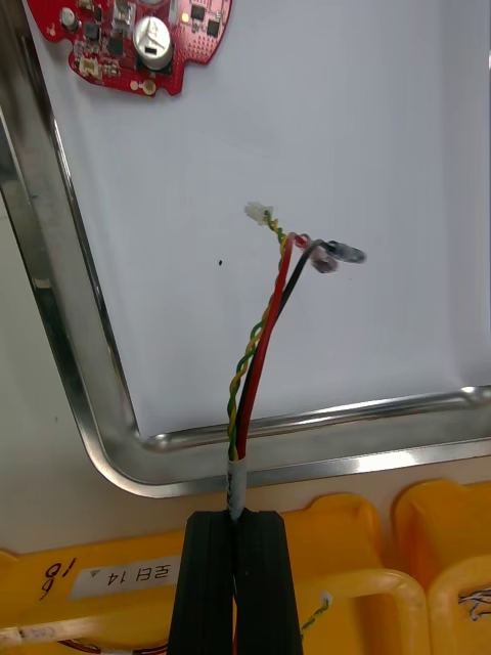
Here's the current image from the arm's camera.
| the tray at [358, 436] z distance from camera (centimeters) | 23 |
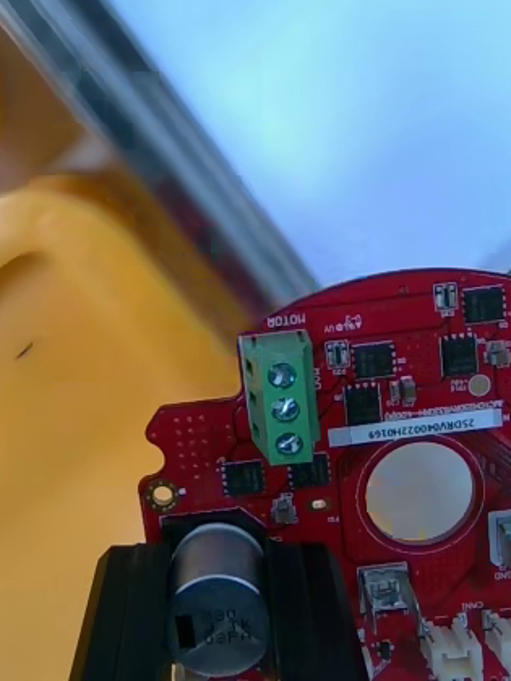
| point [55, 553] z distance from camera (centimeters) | 26 |
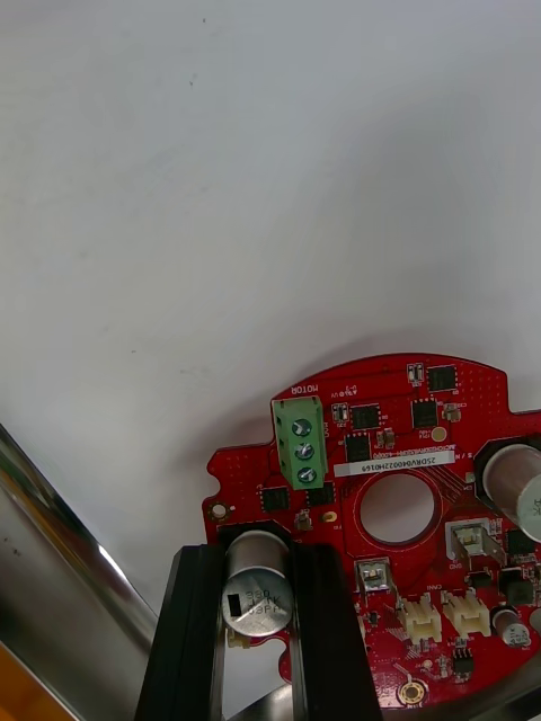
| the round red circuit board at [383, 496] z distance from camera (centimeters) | 12 |
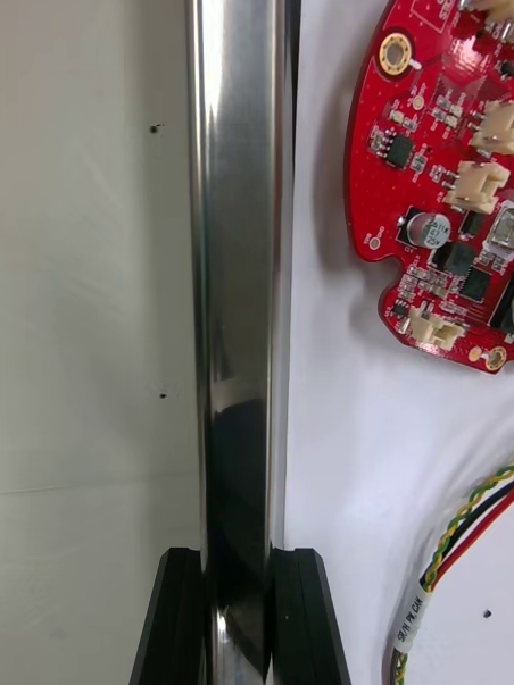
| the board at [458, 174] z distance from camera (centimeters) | 11 |
